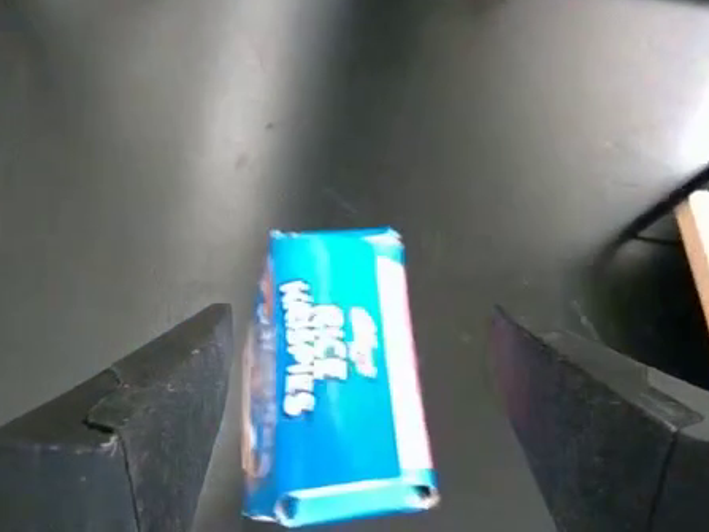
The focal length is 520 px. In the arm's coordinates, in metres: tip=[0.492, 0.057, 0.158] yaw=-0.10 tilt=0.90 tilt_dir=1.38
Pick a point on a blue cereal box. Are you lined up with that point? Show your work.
Blue cereal box: pixel (335, 437)
Going straight down, the gripper lands at: (359, 363)
Error right in the image ≈ -0.005 m
Error up in the image ≈ -0.017 m
Image right, in the arm's axes = (cos(yaw), sin(yaw)) = (cos(-0.10), sin(-0.10)) = (0.995, -0.100)
Image up, in the arm's axes = (-sin(yaw), cos(yaw)) = (0.100, 0.995)
Move = error right * image right + error up * image up = -0.005 * (0.995, -0.100) + (-0.017) * (0.100, 0.995) = (-0.007, -0.016) m
Goal = tip + move = (0.492, 0.057) + (-0.007, -0.016) = (0.485, 0.041) m
Length of the move = sqrt((-0.007)^2 + (-0.016)^2) = 0.017 m
Lined up (within 0.02 m)? 0.017 < 0.02, so yes
